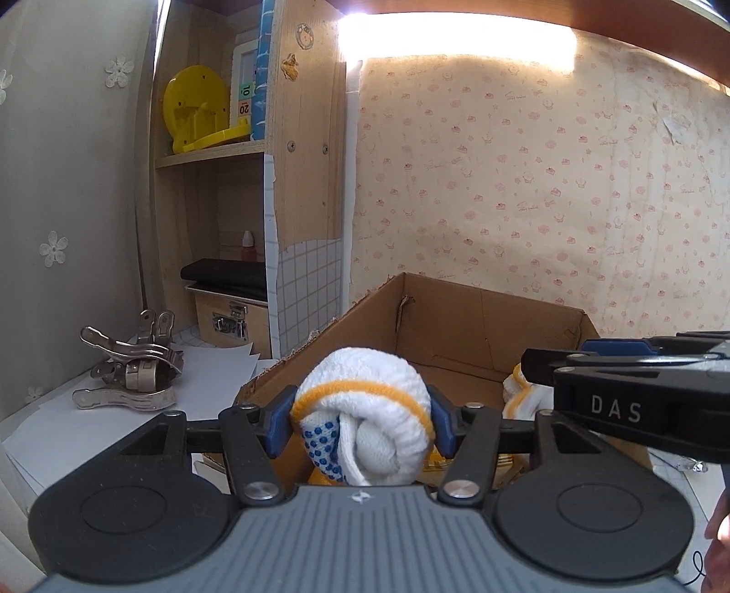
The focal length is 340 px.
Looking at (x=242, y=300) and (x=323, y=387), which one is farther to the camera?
(x=242, y=300)

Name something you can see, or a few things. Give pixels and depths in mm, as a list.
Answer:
- rolled white glove (365,411): 106 mm

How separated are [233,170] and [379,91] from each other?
233 mm

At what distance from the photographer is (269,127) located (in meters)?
0.263

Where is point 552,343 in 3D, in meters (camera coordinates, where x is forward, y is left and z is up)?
(0.342, -0.218, -0.039)

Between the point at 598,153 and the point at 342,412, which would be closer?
the point at 342,412

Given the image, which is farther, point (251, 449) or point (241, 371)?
point (241, 371)

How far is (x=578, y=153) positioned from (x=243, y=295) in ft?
1.343

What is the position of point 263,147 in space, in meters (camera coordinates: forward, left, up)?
(0.273, 0.088, 0.146)

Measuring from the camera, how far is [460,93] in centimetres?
30.1

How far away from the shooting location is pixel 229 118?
0.391 metres

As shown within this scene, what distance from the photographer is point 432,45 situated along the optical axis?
29.0 centimetres

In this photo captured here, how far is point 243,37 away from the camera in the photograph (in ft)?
1.143

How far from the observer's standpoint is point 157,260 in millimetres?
391

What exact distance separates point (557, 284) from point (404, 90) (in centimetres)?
27.4

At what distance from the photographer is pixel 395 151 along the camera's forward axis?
353mm

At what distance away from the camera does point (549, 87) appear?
257 millimetres

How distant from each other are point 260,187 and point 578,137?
1.305 ft
